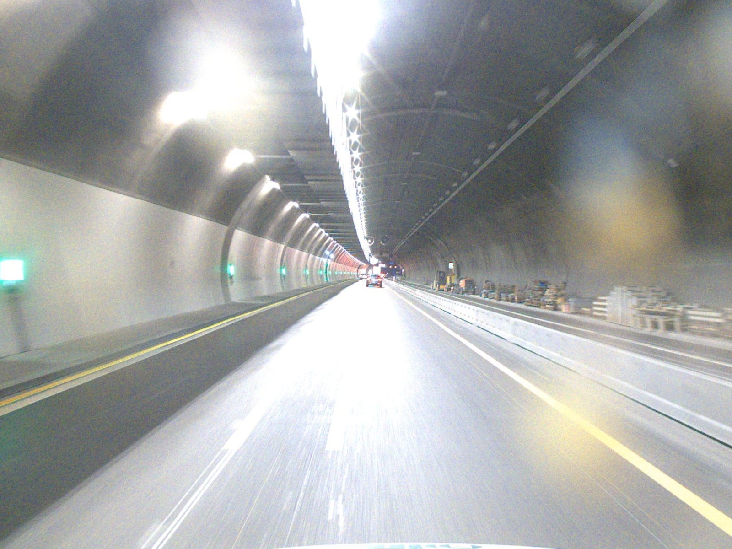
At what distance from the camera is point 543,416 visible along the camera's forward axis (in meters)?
8.11

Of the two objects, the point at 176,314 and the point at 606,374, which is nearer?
the point at 606,374

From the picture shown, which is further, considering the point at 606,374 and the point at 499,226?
the point at 499,226

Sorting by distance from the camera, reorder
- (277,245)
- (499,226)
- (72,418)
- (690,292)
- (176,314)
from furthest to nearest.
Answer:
1. (499,226)
2. (277,245)
3. (690,292)
4. (176,314)
5. (72,418)

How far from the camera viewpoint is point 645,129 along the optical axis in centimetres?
2257

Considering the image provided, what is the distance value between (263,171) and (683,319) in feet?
52.1

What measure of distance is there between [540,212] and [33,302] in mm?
31759

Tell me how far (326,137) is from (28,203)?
1025 centimetres

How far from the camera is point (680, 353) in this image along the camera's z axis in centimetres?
1594

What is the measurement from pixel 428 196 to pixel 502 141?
92.6 ft

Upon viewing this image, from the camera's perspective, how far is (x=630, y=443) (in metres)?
6.93

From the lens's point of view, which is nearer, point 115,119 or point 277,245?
point 115,119

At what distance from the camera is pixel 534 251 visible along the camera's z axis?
47403 millimetres

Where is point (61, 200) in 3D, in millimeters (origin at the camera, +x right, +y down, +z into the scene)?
(-5745, -1331, 14071)

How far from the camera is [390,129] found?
112 feet

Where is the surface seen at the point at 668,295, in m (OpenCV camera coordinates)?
(10.56, 0.70, 25.57)

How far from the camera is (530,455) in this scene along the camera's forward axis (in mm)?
6374

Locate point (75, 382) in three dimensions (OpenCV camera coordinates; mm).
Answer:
(-3853, 1371, 9920)

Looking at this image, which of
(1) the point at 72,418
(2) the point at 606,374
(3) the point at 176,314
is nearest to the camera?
(1) the point at 72,418

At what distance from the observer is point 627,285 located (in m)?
31.0

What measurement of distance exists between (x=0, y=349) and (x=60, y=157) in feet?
11.7

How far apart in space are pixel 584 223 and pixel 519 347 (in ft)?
65.6

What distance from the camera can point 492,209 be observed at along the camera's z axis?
50.9 meters
